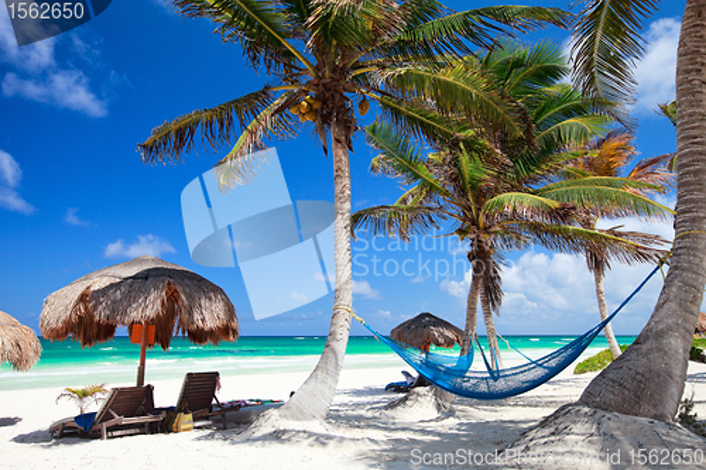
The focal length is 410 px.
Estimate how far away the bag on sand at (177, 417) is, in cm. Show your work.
Edges: (165, 420), (193, 420)
Actual size ≈ 27.3 cm
Apparent size = 193 − 165 = 28 px
Distance from the camera = focal length × actual size ÷ apparent size = 410 × 27.3 ÷ 28 = 399.8 cm
